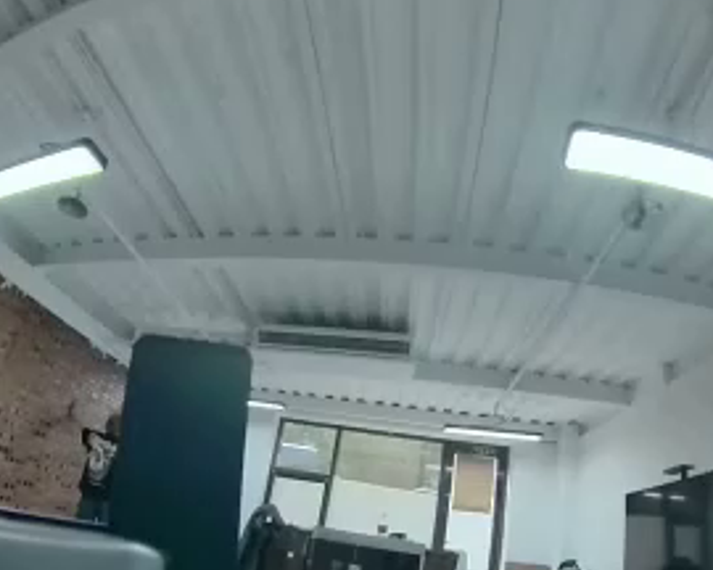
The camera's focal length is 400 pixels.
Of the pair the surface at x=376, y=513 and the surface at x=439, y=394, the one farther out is the surface at x=439, y=394.
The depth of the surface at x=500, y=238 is 9.1 feet.
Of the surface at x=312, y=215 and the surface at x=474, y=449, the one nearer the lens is the surface at x=312, y=215.
